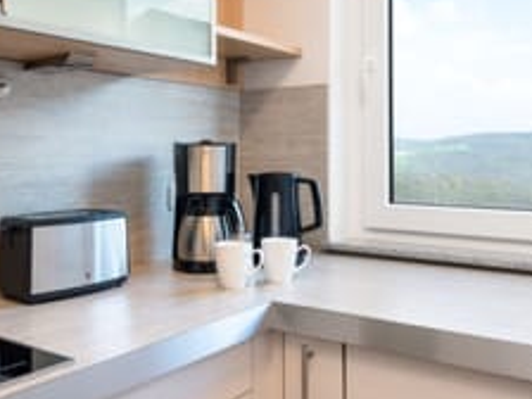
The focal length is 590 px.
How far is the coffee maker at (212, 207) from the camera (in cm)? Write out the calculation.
Edges: (210, 140), (207, 272)
Physical span ≈ 32.2 cm
Span in pixels = √((210 - 207)² + (272 - 140)²) = 132 px
Depth = focal length · physical span / span in pixels = 590 · 32.2 / 132 = 143.9 cm
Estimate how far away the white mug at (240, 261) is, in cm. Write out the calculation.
Edges: (238, 238), (238, 290)
Physical span ≈ 10.9 cm
Span in pixels = 290 - 238 = 52 px
Depth = focal length · physical span / span in pixels = 590 · 10.9 / 52 = 123.7 cm
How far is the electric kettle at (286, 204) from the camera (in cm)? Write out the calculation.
Edges: (252, 207), (322, 207)
Physical span ≈ 18.3 cm
Span in pixels = 322 - 252 = 70 px
Depth = focal length · physical span / span in pixels = 590 · 18.3 / 70 = 154.2 cm
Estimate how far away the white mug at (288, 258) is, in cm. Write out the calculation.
Edges: (259, 254), (311, 254)
Physical span ≈ 11.3 cm
Span in pixels = 311 - 259 = 52 px
Depth = focal length · physical span / span in pixels = 590 · 11.3 / 52 = 128.2 cm
